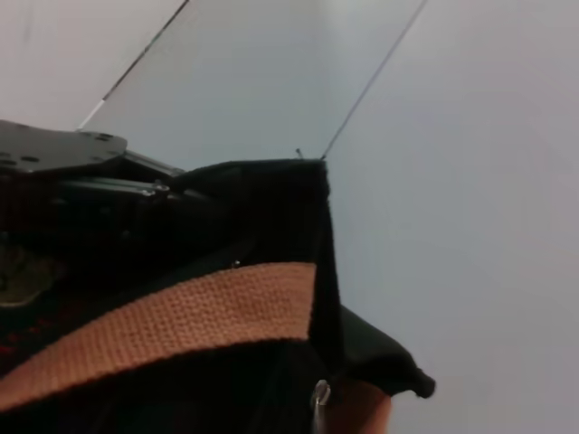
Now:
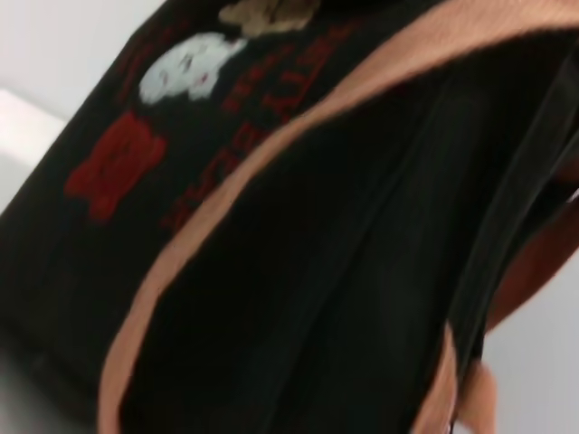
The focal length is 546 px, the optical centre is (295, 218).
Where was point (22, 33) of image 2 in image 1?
out of view
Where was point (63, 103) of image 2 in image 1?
out of view
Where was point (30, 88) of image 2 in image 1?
out of view
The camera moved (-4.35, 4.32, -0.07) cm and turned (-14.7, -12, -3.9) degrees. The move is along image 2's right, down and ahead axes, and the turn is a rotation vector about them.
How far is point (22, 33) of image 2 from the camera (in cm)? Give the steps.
In image 1: out of view, so can't triangulate
Depth by eye ≈ 75.2 cm
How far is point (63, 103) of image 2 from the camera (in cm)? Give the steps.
In image 1: out of view, so can't triangulate
Depth by eye ≈ 83.3 cm
